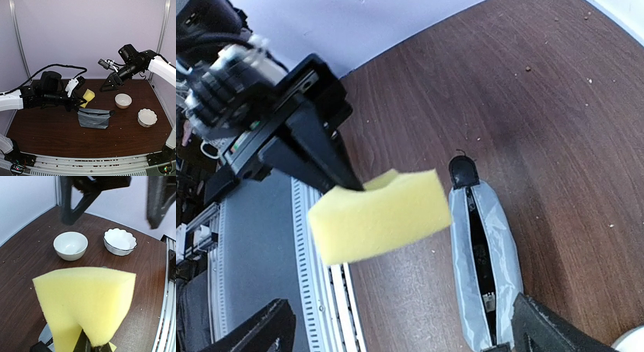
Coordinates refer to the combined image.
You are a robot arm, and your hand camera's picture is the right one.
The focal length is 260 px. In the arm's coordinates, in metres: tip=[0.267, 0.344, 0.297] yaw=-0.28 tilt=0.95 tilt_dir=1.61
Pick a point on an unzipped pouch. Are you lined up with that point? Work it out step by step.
Unzipped pouch: pixel (500, 255)
Spot straight below the gripper: (477, 302)
Offset right in the image ≈ 0.028 m
Offset up in the image ≈ 0.048 m
Image right, in the arm's axes = (cos(yaw), sin(yaw)) = (cos(-0.28), sin(-0.28)) = (0.961, -0.276)
Image up, in the arm's axes = (-sin(yaw), cos(yaw)) = (0.276, 0.961)
Move = offset right * image right + offset up * image up = 0.028 * (0.961, -0.276) + 0.048 * (0.276, 0.961) = (0.040, 0.038) m
Target = tip + move = (0.267, 0.344) + (0.040, 0.038) = (0.307, 0.382) m
Distance to move = sqrt(0.040^2 + 0.038^2) = 0.055 m
Lined up (within 0.02 m)? 0.055 >= 0.02, so no
